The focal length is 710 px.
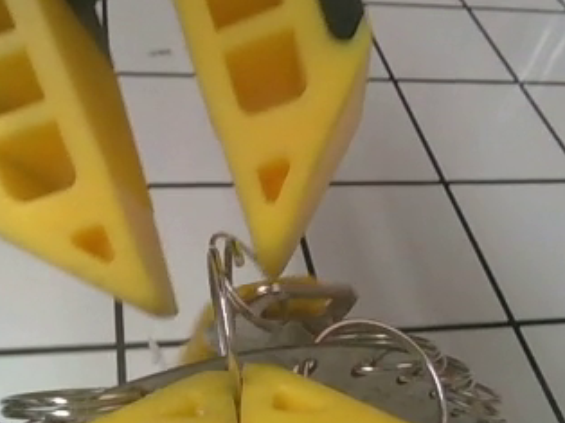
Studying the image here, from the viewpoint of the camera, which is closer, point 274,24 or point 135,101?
point 274,24

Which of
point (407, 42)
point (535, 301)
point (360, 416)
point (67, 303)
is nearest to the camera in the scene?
point (360, 416)

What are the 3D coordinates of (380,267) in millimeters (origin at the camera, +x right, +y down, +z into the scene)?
(51, 29, 388)

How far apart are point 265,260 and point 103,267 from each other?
23mm

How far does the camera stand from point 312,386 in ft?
0.28

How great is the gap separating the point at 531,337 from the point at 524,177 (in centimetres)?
12.2

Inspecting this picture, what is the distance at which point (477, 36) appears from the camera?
568 millimetres

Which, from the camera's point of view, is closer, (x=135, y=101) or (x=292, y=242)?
(x=292, y=242)

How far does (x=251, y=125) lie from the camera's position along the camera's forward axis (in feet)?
0.33

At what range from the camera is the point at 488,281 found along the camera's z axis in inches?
15.61

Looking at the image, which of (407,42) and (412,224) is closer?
(412,224)

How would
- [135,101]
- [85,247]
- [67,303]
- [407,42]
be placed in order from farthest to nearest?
[407,42] > [135,101] > [67,303] > [85,247]

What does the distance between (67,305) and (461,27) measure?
0.39 meters

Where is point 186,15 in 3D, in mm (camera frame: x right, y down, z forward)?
(-14, -28, 98)

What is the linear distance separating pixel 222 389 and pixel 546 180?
419 mm

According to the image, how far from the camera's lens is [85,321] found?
329mm

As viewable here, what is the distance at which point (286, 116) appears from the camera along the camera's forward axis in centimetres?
10.1

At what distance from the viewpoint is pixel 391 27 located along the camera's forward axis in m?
0.55

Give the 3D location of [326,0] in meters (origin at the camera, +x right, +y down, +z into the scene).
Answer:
(0.006, -0.030, 0.100)

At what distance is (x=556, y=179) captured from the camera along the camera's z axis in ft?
1.53

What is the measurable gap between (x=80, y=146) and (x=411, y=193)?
1.140ft

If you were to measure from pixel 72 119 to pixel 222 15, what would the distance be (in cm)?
2.7

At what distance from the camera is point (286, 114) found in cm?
10.1
